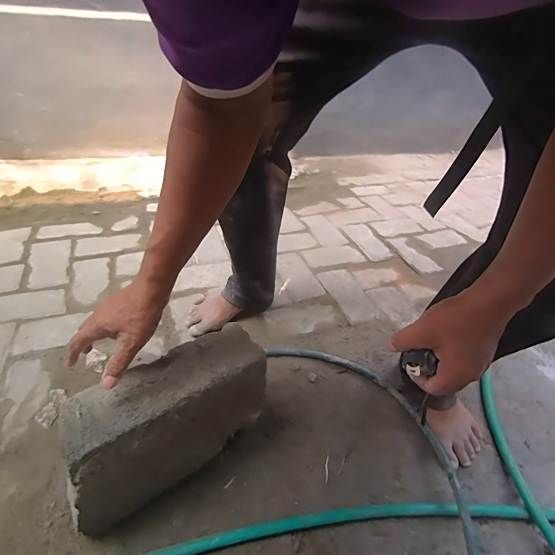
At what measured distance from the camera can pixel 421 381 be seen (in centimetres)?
37.4

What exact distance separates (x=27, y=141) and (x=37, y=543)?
1.208 metres

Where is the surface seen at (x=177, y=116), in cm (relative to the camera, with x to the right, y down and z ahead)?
(-10.6, -17.2, 34.6)

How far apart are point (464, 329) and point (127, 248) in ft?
3.004

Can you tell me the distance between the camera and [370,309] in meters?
0.883

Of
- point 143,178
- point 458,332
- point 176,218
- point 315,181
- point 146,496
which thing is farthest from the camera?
point 315,181

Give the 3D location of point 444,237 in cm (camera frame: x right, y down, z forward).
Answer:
(59.8, -14.4, 116.0)

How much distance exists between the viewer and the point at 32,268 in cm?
86.9

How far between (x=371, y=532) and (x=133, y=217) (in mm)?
1060

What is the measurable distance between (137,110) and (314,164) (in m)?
0.728

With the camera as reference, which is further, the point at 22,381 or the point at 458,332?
the point at 22,381

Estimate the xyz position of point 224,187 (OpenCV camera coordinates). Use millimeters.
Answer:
(-63, -107, 390)

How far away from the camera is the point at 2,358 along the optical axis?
656 millimetres

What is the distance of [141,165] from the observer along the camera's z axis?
4.207 feet

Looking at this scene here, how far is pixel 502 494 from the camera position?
56.7cm

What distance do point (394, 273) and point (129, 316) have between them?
80.1 centimetres

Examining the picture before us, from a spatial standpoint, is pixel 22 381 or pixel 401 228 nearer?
pixel 22 381

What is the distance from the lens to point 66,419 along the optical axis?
1.298 ft

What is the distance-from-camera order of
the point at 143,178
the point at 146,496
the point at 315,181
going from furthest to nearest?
the point at 315,181
the point at 143,178
the point at 146,496

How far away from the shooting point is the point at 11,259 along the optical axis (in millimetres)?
882

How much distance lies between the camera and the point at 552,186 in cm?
30.7

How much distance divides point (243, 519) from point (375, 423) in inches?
11.65

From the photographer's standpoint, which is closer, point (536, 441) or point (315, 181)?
point (536, 441)
